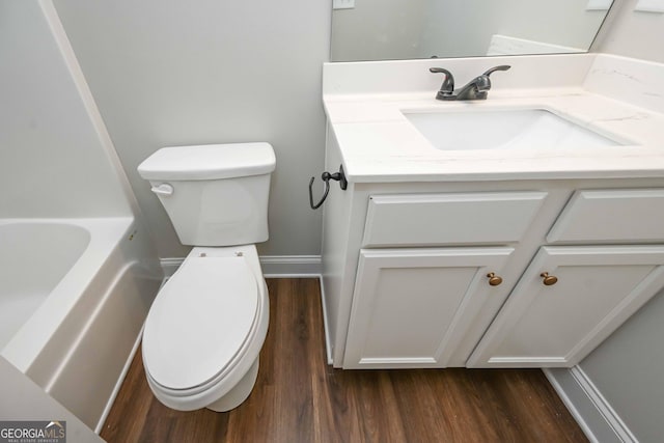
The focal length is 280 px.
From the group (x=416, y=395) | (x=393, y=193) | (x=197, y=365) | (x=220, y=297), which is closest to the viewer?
(x=393, y=193)

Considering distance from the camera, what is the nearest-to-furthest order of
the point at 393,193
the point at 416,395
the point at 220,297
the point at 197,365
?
the point at 393,193 → the point at 197,365 → the point at 220,297 → the point at 416,395

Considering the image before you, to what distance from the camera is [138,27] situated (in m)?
0.89

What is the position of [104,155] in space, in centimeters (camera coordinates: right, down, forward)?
(-84, -24, 104)

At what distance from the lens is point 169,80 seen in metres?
0.98

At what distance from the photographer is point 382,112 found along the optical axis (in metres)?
0.87

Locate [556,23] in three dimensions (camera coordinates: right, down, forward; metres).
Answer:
(0.77, -0.68, 0.97)

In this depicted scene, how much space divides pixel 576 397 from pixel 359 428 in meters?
0.79

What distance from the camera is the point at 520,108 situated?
94 centimetres

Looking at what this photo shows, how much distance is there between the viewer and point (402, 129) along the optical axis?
75 centimetres

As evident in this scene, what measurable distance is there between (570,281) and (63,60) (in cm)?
161

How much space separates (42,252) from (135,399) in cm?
73

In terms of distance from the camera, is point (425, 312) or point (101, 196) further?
point (101, 196)

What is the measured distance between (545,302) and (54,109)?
166 centimetres

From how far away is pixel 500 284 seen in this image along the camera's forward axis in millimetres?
780

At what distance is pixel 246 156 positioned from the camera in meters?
1.00

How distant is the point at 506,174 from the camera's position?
22.4 inches

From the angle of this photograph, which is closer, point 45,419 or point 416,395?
point 45,419

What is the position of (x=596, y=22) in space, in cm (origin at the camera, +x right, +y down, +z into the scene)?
(88, -66, 94)

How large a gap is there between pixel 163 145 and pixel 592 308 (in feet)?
5.06

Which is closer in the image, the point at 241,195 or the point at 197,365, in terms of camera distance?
the point at 197,365

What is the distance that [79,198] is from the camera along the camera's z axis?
1.12 meters

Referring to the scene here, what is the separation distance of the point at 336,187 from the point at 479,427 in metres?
0.96
